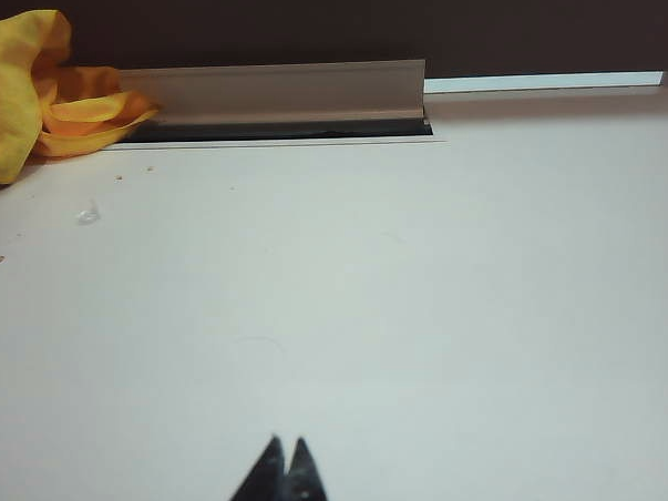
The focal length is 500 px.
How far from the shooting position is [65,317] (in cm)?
31.9

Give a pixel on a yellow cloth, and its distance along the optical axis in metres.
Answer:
(22, 89), 0.498 metres

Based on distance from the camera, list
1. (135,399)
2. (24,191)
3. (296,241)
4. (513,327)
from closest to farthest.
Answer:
(135,399) → (513,327) → (296,241) → (24,191)

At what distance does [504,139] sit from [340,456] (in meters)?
0.40

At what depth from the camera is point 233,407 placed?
0.26m

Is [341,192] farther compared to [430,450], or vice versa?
[341,192]

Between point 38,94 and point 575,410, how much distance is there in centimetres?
57.1

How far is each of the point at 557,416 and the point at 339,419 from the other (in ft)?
0.34

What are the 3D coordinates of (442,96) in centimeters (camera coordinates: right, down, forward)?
(13.7, -19.4, 64.0)

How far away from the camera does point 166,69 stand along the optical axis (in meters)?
0.60

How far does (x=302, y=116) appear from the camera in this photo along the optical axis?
0.60 meters

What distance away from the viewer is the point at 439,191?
43.6 cm

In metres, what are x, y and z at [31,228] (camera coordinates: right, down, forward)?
(-0.247, -0.018, 0.414)

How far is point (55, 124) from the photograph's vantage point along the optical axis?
528mm

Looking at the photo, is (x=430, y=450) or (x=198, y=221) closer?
(x=430, y=450)

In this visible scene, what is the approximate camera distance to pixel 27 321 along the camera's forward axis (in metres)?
0.32

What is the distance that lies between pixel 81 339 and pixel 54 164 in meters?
0.29

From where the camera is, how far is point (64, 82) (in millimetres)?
586
